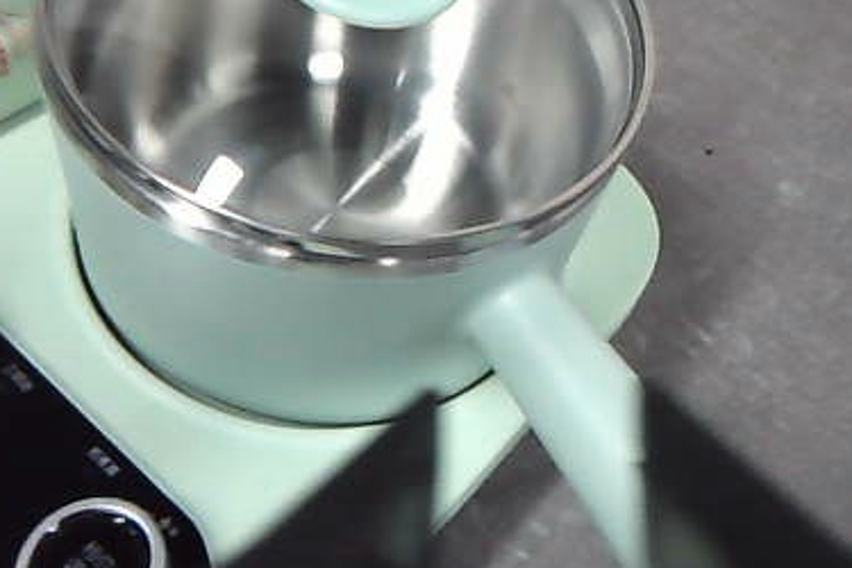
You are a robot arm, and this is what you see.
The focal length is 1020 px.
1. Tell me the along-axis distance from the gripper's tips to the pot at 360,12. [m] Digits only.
0.137
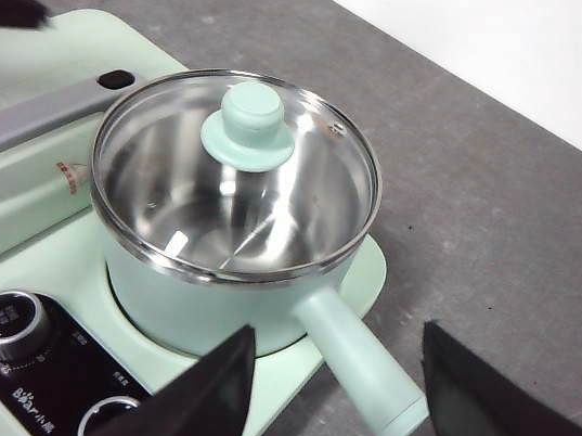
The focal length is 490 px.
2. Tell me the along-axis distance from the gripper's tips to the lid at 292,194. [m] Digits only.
0.184
